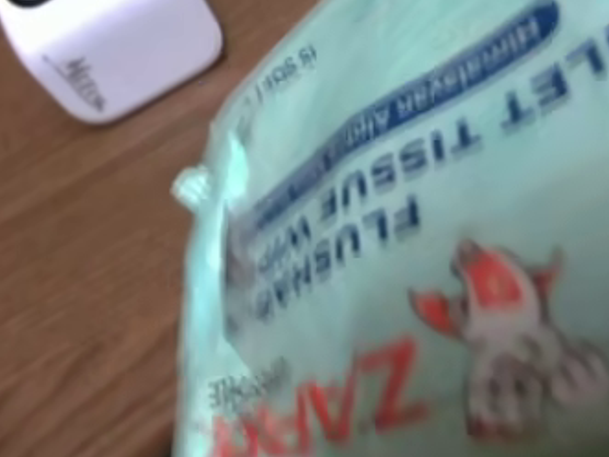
Would you say the spot at pixel (x=157, y=15) sits under 0.2 m away from the camera?
A. No B. Yes
Answer:
A
Identify the one closer to the camera: the spot at pixel (x=120, y=349) or the spot at pixel (x=65, y=196).
A. the spot at pixel (x=65, y=196) B. the spot at pixel (x=120, y=349)
Answer:
B
distance from camera to the spot at pixel (x=68, y=194)?
A. 0.097 m B. 0.143 m C. 0.211 m D. 0.312 m
Answer:
D
Any idea how far the spot at pixel (x=68, y=194) is from the spot at pixel (x=102, y=282)?
A. 0.023 m B. 0.036 m C. 0.058 m D. 0.014 m
Answer:
C
What's the camera depth reading for the spot at pixel (x=162, y=54)?
A. 0.478 m B. 0.298 m
Answer:
B
The spot at pixel (x=102, y=282): more than 0.2 m from the lens or not?
A. No B. Yes
Answer:
B
If I drew a straight line from the spot at pixel (x=100, y=295) to the spot at pixel (x=120, y=349), how long would it be?
A. 0.030 m B. 0.055 m
Answer:
A
